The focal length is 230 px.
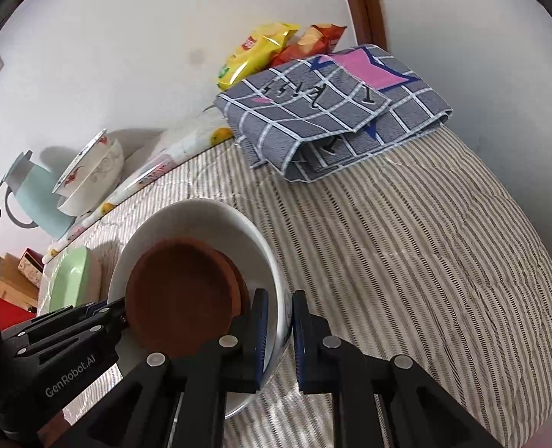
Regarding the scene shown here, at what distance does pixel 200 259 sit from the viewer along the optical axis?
0.409 feet

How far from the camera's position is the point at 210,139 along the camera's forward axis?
0.322 metres

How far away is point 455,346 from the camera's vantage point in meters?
0.118

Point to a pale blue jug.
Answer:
(38,195)

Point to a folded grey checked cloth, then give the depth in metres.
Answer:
[335, 112], 0.249 metres

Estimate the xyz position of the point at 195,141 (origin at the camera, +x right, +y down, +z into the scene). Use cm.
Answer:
(-12.1, -12.5, 32.3)

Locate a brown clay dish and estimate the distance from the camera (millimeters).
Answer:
(184, 294), 126 millimeters

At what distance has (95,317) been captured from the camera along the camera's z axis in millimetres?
93

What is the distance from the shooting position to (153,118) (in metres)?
0.442

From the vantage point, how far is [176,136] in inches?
16.46

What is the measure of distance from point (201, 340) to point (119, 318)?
5.2cm

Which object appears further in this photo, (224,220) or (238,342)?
(224,220)

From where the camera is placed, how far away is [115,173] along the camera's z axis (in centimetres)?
36.7

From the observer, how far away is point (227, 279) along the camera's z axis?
0.117 metres

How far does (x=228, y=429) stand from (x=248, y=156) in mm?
285

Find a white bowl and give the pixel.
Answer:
(184, 222)

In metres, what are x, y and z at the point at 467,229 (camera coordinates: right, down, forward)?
(0.178, 0.002, 0.163)

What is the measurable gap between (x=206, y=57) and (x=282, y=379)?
54.2cm

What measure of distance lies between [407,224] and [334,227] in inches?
2.68

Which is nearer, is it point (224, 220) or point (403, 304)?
point (224, 220)

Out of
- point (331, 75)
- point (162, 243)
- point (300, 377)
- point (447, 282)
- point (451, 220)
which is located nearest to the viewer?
point (300, 377)
